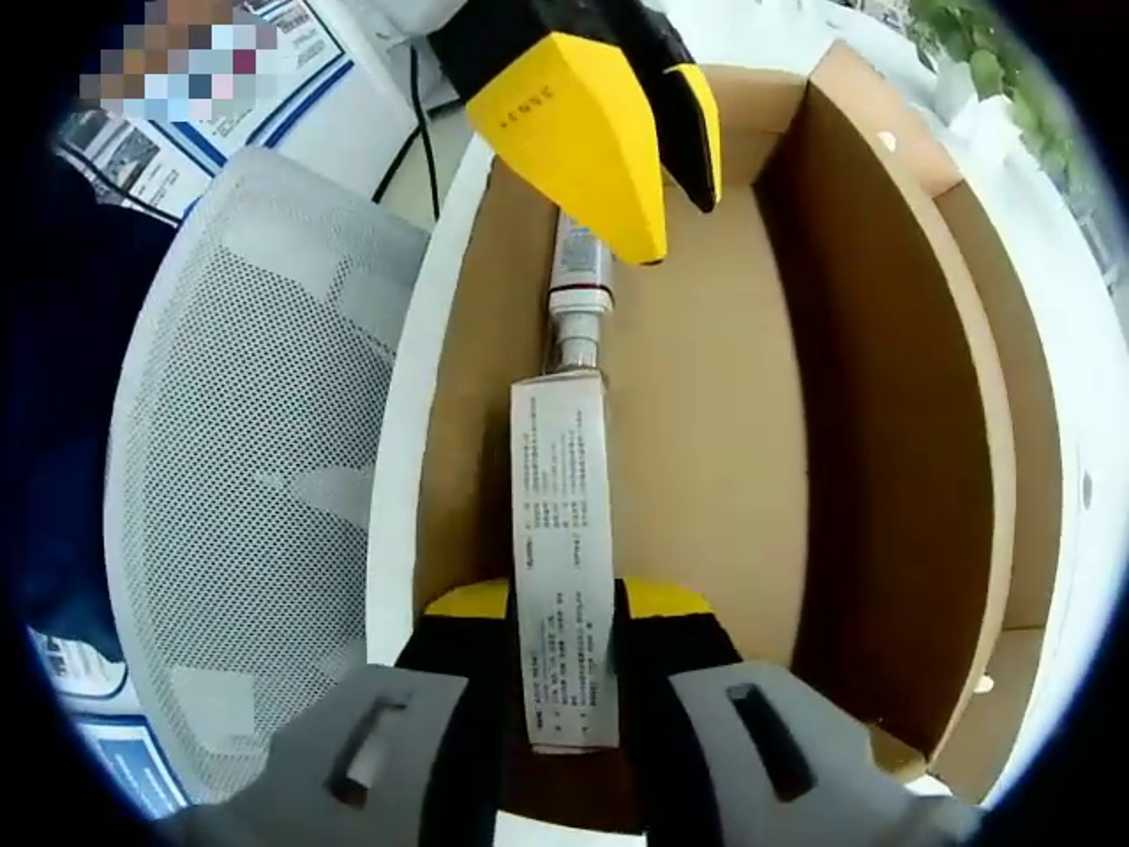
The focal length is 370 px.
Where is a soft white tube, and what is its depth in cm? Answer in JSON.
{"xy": [583, 260], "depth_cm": 15.9}
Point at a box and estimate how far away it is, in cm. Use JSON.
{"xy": [814, 450], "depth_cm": 13.9}
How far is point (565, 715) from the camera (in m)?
0.079
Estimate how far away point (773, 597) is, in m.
0.128
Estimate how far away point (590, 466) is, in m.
0.102
